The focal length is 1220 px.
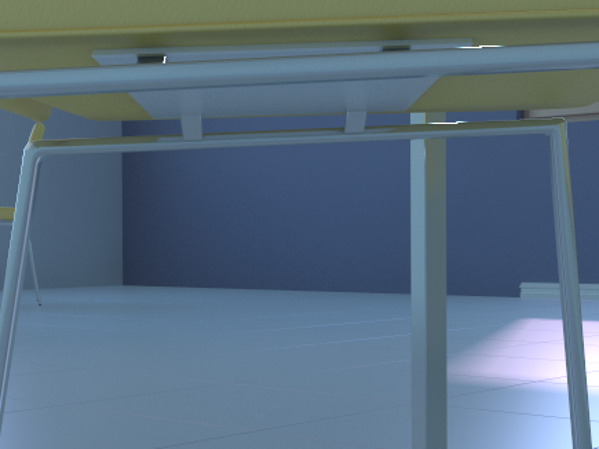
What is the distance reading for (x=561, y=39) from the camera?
1.91 feet

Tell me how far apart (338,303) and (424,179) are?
3.66 meters

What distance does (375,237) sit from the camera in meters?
5.59

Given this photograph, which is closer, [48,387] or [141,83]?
[141,83]

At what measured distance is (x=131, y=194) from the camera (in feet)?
21.9

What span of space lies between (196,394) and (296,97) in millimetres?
1231

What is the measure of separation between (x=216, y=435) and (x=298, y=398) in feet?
1.21

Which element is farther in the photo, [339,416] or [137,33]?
[339,416]

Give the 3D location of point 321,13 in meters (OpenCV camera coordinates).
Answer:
(0.01, -0.09, 0.52)

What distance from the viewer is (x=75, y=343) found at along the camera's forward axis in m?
2.89

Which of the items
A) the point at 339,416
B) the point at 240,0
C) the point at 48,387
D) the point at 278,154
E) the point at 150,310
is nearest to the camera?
the point at 240,0

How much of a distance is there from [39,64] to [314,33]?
15 cm

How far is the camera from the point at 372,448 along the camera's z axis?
4.65ft

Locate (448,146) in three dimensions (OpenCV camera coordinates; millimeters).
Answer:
(645, -337, 5334)

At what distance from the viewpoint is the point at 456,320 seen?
3.68 m

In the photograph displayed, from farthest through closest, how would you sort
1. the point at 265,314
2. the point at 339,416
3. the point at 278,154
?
the point at 278,154, the point at 265,314, the point at 339,416

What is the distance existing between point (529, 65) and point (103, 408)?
134cm

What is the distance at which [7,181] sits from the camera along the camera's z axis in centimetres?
615

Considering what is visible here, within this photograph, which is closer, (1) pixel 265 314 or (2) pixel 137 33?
(2) pixel 137 33

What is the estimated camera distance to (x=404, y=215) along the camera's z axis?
5484 millimetres

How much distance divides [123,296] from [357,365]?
3.11 metres

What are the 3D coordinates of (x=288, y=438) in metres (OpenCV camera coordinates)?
(-0.01, 0.26, 1.49)

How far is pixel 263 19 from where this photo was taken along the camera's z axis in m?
0.52
